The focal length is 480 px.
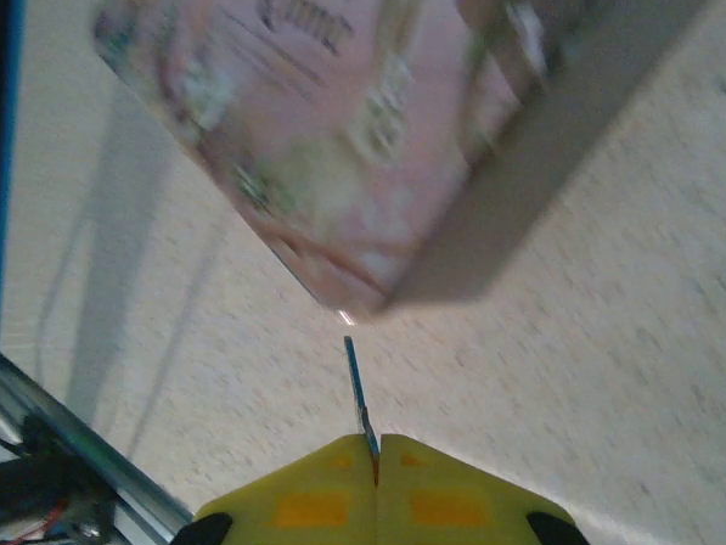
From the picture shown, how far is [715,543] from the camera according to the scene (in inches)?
6.16

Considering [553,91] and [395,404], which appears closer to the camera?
[553,91]

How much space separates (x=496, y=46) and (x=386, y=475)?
0.347 feet

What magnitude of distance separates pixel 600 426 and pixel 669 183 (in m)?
0.094

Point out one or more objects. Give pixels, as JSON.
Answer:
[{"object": "thin bluish key", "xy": [358, 381]}]

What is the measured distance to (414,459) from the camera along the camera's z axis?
0.080 metres

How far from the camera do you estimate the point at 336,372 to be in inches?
10.34

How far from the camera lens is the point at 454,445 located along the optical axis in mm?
217

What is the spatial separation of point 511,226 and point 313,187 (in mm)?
92

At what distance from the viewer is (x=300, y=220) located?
163mm

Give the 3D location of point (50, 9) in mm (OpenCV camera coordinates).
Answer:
(-345, -290, 532)

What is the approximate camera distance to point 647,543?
16.9cm

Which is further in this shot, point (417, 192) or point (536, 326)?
point (536, 326)

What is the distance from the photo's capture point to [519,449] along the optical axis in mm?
199

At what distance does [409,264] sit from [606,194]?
96mm

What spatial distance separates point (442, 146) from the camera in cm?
13.0

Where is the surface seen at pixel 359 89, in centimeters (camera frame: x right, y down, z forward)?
(-0.1, -5.7, 14.9)

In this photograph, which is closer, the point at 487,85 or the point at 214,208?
the point at 487,85
